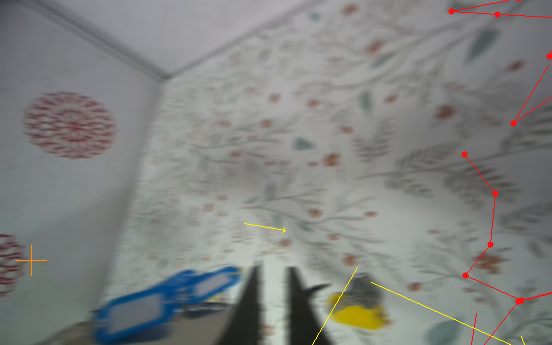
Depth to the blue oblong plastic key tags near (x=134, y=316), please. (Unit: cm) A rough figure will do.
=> about 13 centimeters
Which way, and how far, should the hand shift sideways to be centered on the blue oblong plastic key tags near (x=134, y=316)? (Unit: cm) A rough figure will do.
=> left: 9 centimeters
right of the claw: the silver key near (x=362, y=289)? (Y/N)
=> Y
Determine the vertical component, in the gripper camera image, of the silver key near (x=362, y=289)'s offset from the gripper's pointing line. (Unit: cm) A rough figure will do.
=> down: 9 centimeters
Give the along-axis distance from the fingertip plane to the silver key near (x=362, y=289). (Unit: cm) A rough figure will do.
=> about 5 centimeters
